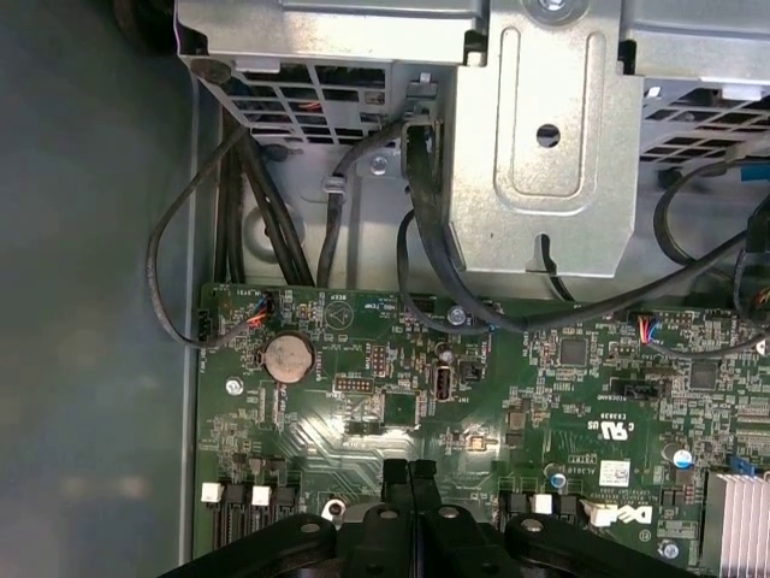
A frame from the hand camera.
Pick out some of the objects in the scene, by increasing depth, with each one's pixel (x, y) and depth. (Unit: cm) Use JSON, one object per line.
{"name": "silver screw", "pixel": [532, 525], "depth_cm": 10.7}
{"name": "silver metal bracket", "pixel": [543, 131], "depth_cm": 12.3}
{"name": "black cable", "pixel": [424, 194], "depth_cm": 13.5}
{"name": "black cable", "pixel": [392, 131], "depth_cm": 17.3}
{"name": "black cable", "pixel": [741, 261], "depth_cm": 19.6}
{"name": "silver heat sink", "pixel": [736, 523], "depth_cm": 20.0}
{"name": "black cable", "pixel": [404, 293], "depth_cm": 20.0}
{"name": "silver screw", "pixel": [456, 316], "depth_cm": 20.4}
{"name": "silver screw", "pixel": [234, 387], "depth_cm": 20.5}
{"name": "black cable", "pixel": [258, 174], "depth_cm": 20.7}
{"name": "green circuit board", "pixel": [302, 411], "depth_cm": 20.7}
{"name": "silver screw", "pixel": [669, 549], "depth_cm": 20.9}
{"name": "black cable", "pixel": [556, 282], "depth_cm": 20.9}
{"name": "silver screw", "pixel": [379, 164], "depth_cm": 21.4}
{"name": "black cable", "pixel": [282, 252], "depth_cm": 21.4}
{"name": "black cable", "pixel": [235, 186], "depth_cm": 21.7}

